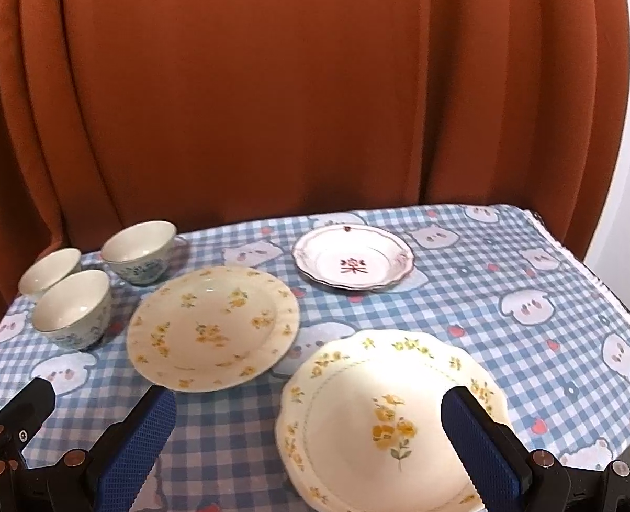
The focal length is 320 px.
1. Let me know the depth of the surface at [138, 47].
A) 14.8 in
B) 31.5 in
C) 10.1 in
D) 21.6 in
A) 14.8 in
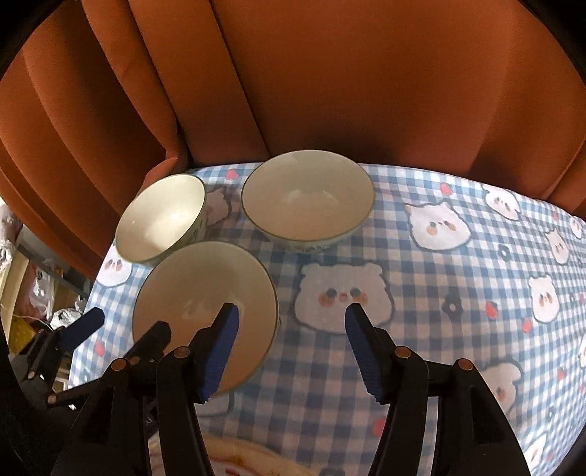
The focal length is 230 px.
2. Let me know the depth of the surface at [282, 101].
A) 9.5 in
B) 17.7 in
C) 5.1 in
A) 9.5 in
